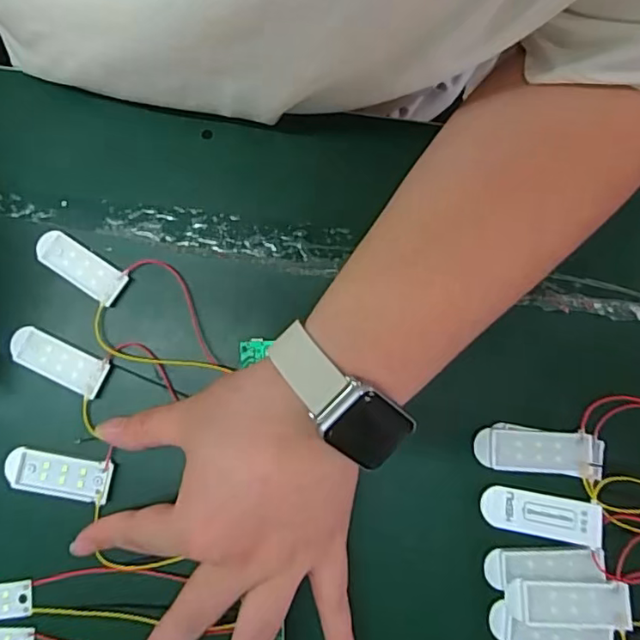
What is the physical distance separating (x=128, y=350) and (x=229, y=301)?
0.063 m

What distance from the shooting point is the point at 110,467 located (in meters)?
0.308

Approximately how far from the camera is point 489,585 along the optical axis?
0.308m

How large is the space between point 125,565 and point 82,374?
3.96 inches

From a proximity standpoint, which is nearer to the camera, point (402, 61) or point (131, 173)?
point (402, 61)

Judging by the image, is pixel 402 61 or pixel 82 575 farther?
pixel 82 575

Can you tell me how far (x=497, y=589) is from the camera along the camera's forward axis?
1.004 ft

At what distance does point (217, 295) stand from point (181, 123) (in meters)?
0.108

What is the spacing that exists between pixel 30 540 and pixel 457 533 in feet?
0.731

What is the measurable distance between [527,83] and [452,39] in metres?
0.058

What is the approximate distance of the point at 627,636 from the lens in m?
0.297

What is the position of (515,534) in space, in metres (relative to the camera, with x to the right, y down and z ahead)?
(0.100, 0.106, 0.306)

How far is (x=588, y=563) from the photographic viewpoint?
30.2 centimetres

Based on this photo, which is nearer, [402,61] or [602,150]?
[402,61]

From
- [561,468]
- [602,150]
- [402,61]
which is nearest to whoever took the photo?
[402,61]

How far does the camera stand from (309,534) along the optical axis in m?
0.273

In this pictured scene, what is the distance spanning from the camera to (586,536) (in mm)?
299

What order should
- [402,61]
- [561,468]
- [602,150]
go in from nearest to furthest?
[402,61] < [602,150] < [561,468]

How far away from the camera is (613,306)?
1.038ft

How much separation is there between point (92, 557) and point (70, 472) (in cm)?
4.5

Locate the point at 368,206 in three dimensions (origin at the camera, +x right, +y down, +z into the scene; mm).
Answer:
(28, -67, 315)

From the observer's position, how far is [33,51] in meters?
0.291

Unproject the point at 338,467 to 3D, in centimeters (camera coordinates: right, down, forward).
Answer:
(0.8, 6.5, 26.6)
